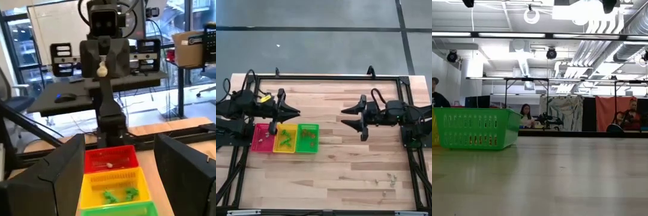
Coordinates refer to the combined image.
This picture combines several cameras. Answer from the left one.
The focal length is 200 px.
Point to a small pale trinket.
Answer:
(101, 70)

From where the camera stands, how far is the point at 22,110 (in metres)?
2.355

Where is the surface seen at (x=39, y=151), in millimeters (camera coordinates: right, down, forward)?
(-252, 161, 712)

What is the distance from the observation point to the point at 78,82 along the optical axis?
143.8cm

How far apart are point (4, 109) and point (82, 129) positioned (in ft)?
6.908

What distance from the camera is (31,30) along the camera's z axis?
2.870 meters

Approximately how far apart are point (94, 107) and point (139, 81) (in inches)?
10.95

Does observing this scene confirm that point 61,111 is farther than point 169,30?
No

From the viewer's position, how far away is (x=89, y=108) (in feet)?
3.445

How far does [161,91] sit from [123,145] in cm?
320.4

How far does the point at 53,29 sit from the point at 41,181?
318.0 centimetres

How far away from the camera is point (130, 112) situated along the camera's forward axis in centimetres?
310.8

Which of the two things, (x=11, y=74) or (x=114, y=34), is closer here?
(x=114, y=34)

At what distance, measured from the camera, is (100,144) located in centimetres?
68.8

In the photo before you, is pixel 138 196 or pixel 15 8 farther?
pixel 15 8

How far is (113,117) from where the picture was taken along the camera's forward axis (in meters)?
0.630

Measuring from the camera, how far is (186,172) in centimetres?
7.2

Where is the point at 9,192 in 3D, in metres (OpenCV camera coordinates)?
(-0.019, 0.016, 0.036)
